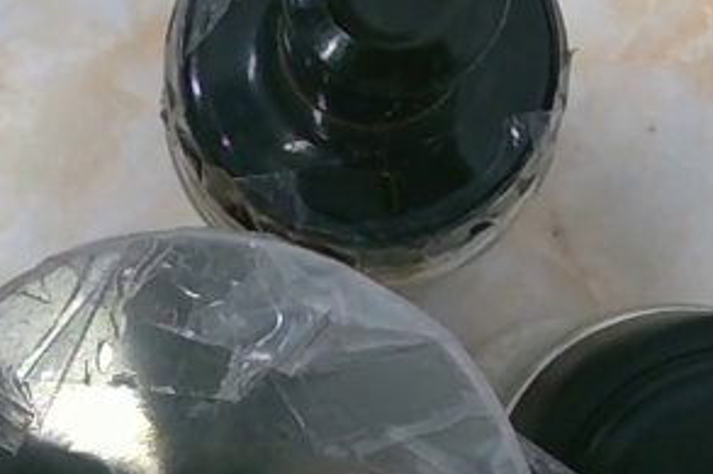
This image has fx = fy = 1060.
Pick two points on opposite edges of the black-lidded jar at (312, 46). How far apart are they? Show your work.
Actual size ≈ 5.6 cm
Endpoints: (179, 3), (556, 126)
Size in the image = √((556 - 179)² + (126 - 3)²) = 397 px
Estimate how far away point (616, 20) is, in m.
0.252
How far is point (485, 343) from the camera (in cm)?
25.1
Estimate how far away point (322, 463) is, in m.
0.097
